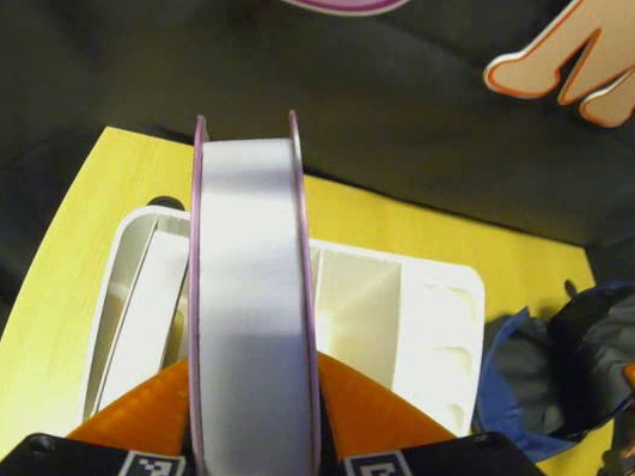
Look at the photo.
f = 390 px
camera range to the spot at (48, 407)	12.4 inches
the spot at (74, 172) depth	20.4 inches
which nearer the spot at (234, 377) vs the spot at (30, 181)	The spot at (234, 377)
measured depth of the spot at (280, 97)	17.1 inches
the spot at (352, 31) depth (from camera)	13.1 inches
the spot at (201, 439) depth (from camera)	3.4 inches
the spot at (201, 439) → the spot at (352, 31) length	15.4 inches
